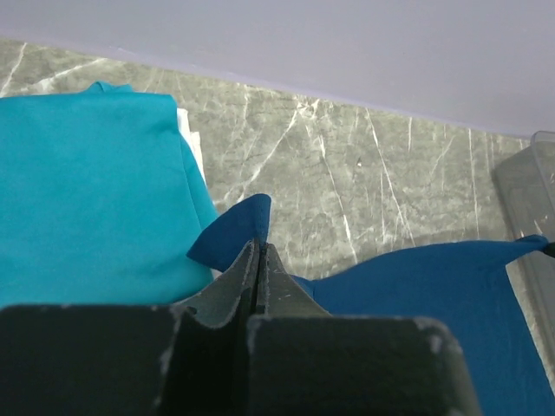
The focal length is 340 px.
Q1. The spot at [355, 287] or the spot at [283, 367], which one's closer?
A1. the spot at [283, 367]

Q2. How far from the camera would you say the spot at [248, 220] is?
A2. ~165 millimeters

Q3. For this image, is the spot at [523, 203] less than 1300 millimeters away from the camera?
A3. yes

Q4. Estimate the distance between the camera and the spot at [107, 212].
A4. ~272 millimeters

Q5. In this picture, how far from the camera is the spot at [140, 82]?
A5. ~361 millimeters

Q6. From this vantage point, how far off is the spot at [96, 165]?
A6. ~279 millimeters

